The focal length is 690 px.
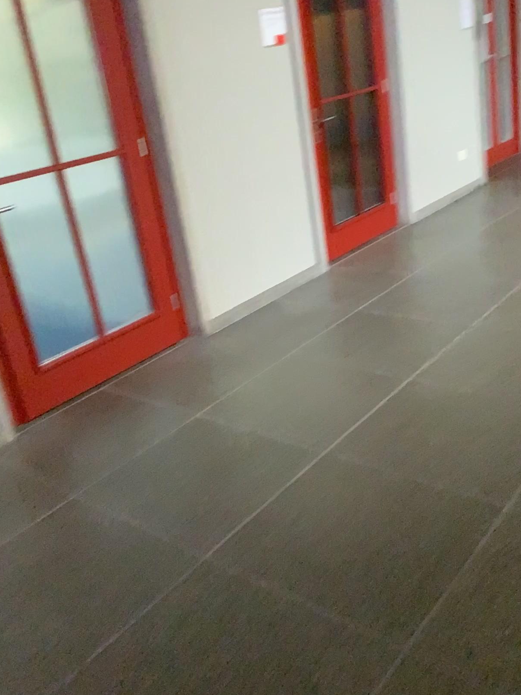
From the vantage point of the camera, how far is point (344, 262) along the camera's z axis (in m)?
4.90

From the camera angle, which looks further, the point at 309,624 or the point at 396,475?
the point at 396,475

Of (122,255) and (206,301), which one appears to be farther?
(206,301)

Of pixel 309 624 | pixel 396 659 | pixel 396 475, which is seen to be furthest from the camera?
pixel 396 475

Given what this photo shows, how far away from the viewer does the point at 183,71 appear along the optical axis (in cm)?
365

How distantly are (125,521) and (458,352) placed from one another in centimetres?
176

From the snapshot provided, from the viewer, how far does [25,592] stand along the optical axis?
2156 mm

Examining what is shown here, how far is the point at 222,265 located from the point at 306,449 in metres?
1.71

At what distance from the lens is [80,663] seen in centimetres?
185

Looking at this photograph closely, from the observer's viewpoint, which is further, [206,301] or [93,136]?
[206,301]

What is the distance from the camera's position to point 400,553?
2091 millimetres

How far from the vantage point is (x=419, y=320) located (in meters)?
3.74

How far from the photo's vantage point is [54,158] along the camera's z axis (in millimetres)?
3166

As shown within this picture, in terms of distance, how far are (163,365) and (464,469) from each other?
1.79 meters

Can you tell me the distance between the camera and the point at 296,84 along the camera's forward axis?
4.42m

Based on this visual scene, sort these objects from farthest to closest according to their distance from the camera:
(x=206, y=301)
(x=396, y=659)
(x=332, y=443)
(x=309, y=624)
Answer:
(x=206, y=301), (x=332, y=443), (x=309, y=624), (x=396, y=659)

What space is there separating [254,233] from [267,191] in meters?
0.29

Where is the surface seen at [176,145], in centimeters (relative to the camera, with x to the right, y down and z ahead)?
(-46, -110, 370)

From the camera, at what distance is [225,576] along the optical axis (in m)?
2.10

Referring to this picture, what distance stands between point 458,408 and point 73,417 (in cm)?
176

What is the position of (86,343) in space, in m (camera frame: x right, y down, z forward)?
(-0.88, -0.02, 3.47)

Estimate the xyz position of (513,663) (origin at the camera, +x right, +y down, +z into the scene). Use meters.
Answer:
(0.60, 0.75, 1.68)

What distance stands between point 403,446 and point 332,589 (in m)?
0.78
